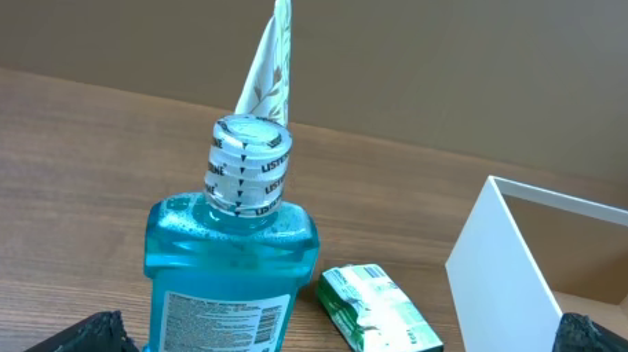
> Of the green packet at [397, 345] or the blue mouthwash bottle at [232, 246], which one would someone be wrong to call the one on the right in this photo?
A. the green packet B. the blue mouthwash bottle
B.
> Towing the green packet at [397, 345] and the blue mouthwash bottle at [232, 246] away from the lens together, is the green packet at [397, 345] the trailing one?
A. no B. yes
A.
> Is `depth(the blue mouthwash bottle at [232, 246]) - depth(the green packet at [397, 345])` positive or negative?
A. positive B. negative
B.
> After a horizontal flip of the picture, would the green packet at [397, 345] sit further to the left or right than the blue mouthwash bottle at [232, 246]?
A. right B. left
B.
